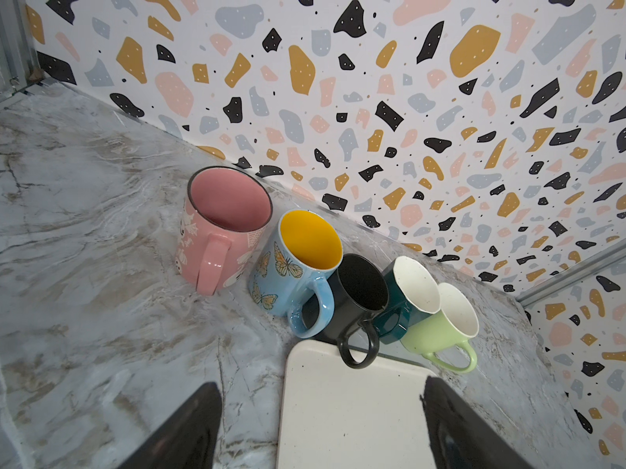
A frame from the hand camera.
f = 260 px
Would a hand coming straight in from the left edge of the frame pass the pink mug @ (227, 213)'s horizontal position before reaching the black mug @ (355, 282)'s?
Yes.
If sunlight bounced off a mirror at the black mug @ (355, 282) and landed on the pink mug @ (227, 213), which way in the frame would the reflected light travel, right or left?
Left.
